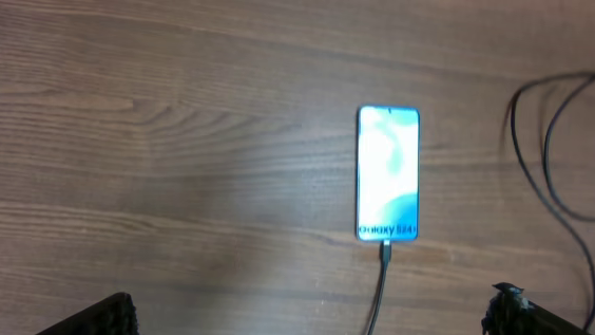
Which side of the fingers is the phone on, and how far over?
4.0 inches right

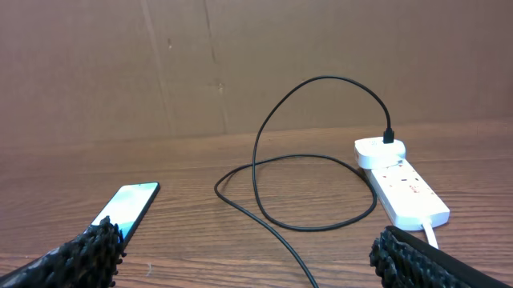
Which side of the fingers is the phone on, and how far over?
8.1 inches left

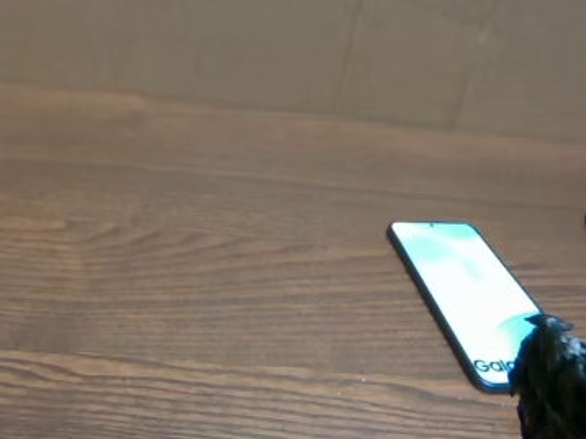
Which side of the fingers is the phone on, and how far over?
6.7 inches right

